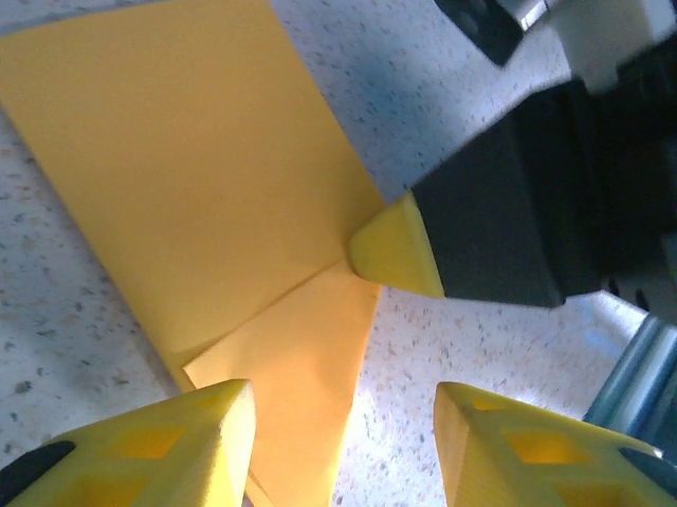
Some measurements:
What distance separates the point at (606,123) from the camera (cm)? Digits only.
11.7
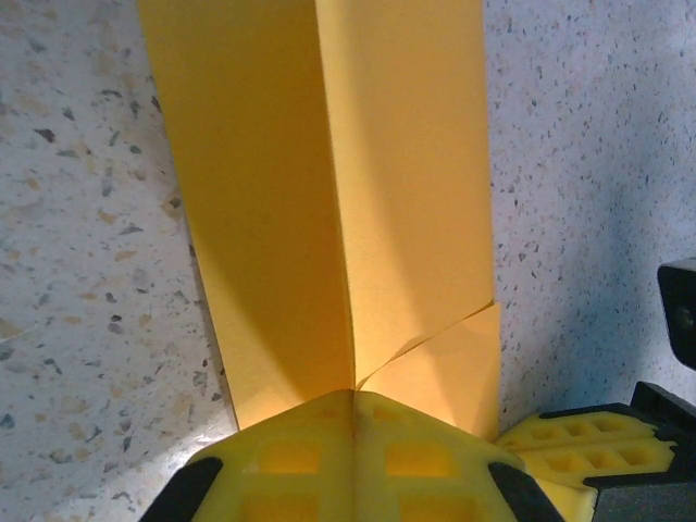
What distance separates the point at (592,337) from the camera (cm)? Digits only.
20.4
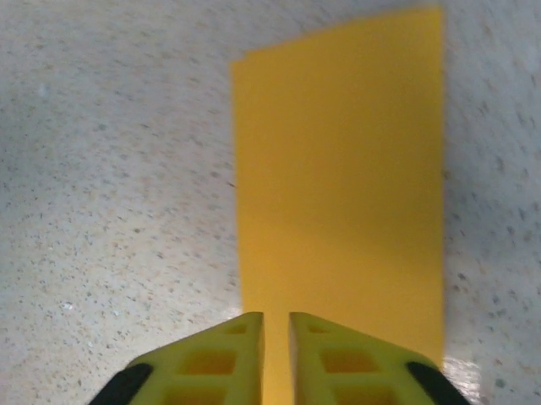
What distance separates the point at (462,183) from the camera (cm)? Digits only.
13.3
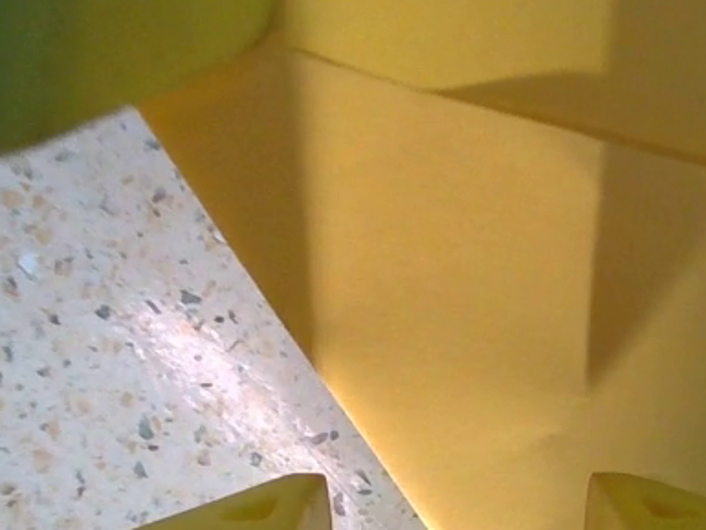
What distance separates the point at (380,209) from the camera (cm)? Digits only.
11.9
